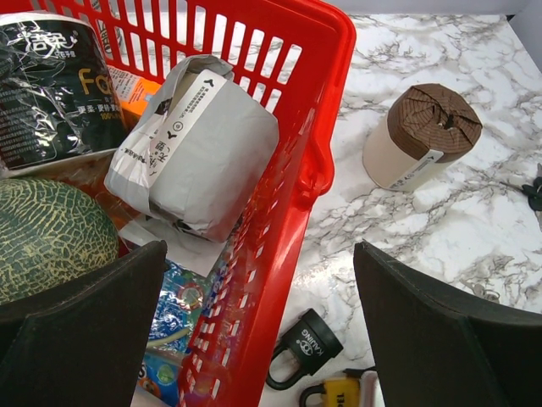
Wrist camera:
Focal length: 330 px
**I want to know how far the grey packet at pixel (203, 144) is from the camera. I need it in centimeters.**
24.9 centimeters

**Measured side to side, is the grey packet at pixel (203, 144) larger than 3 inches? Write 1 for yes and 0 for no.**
1

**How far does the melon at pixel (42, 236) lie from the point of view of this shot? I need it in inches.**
8.6 inches

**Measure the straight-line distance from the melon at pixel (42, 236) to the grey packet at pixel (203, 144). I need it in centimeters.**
12.5 centimeters

